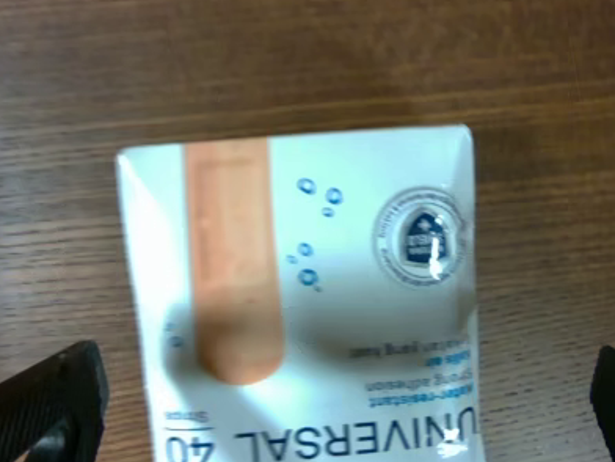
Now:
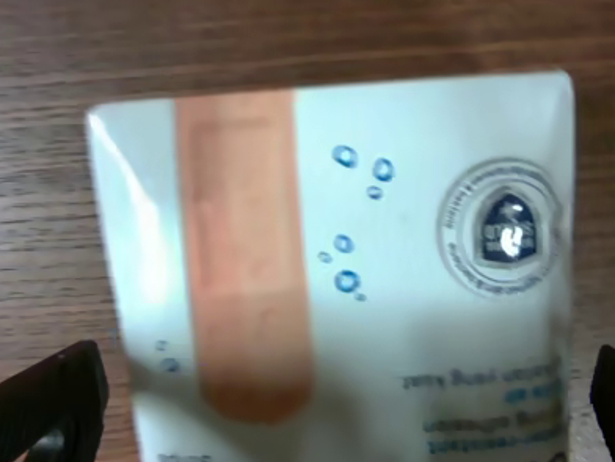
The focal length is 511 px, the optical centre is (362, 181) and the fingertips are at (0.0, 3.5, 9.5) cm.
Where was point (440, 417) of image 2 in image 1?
[377, 379]
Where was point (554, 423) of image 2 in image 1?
[463, 383]
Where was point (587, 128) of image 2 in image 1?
[516, 158]
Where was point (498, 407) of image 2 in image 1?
[420, 371]
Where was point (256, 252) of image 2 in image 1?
[241, 255]
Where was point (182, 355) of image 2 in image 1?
[185, 333]
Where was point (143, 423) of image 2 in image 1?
[153, 389]
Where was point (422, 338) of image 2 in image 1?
[363, 319]
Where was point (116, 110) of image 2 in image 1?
[139, 152]
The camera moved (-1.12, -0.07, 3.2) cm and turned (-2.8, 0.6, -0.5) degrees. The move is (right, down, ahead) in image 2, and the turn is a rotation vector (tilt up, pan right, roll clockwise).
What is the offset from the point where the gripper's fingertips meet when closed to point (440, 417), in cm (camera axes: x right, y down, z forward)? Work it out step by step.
Match in image 1: (377, 379)
Lens distortion: small
With the camera's turn undone = (377, 379) rotated by (2.8, -0.6, 0.5) degrees = (370, 351)
Parallax in x = 370 - 440 = -70 px
Pixels from centre = 370 - 362 = 8 px
Depth = (focal length · move right - pixels from centre · move ahead) / parallax = (511 · (-1.12) - 8 · 3.2) / (-70) = (-572.32 - 25.6) / (-70) = -597.92 / (-70) = 8.5 cm
Right of the camera = (x - centre x) · depth / focal length = (440 - 362) · 8.5 / 511 = 1.3 cm
Down from the camera = (y - centre y) · depth / focal length = (417 - 181) · 8.5 / 511 = 3.9 cm
Offset = (right, down, depth) - fingertips = (1.3, 3.9, 8.5) - (0.0, 3.5, 9.5) = (1.3, 0.4, -1.0) cm
Is that point where the fingertips would close? yes
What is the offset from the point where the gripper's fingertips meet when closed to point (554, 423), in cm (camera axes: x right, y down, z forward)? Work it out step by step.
Match in image 1: (463, 383)
Lens distortion: small
With the camera's turn undone = (463, 383) rotated by (2.8, -0.6, 0.5) degrees = (454, 355)
Parallax in x = 454 - 554 = -100 px
Pixels from centre = 454 - 362 = 92 px
Depth = (focal length · move right - pixels from centre · move ahead) / parallax = (511 · (-1.12) - 92 · 3.2) / (-100) = (-572.32 - 294.4) / (-100) = -866.72 / (-100) = 8.7 cm
Right of the camera = (x - centre x) · depth / focal length = (554 - 362) · 8.7 / 511 = 3.3 cm
Down from the camera = (y - centre y) · depth / focal length = (423 - 181) · 8.7 / 511 = 4.1 cm
Offset = (right, down, depth) - fingertips = (3.3, 4.1, 8.7) - (0.0, 3.5, 9.5) = (3.3, 0.6, -0.8) cm
Is that point where the fingertips would close? maybe
